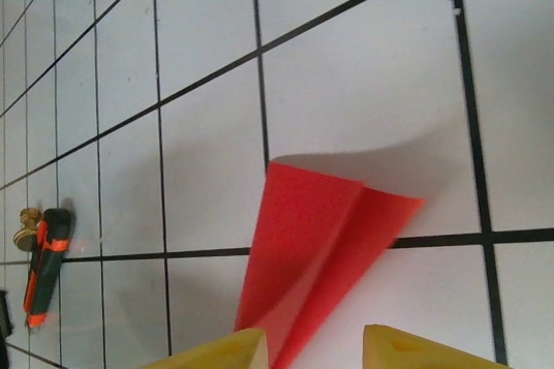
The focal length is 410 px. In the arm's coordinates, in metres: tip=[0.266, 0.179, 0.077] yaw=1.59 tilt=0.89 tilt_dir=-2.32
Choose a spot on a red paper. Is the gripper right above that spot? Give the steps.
Red paper: pixel (324, 226)
Where the gripper would land: (439, 308)
Offset right in the image: about -0.047 m
Offset up in the image: about 0.030 m
Image right, in the arm's axes = (cos(yaw), sin(yaw)) = (cos(1.59), sin(1.59)) = (-0.019, 1.000)
Image up, in the arm's axes = (-sin(yaw), cos(yaw)) = (-1.000, -0.019)
Move = offset right * image right + offset up * image up = -0.047 * (-0.019, 1.000) + 0.030 * (-1.000, -0.019) = (-0.029, -0.048) m
Goal = tip + move = (0.266, 0.179) + (-0.029, -0.048) = (0.237, 0.131) m
Length of the move = sqrt((-0.029)^2 + (-0.048)^2) = 0.056 m
Lined up (within 0.02 m)? 0.056 >= 0.02, so no
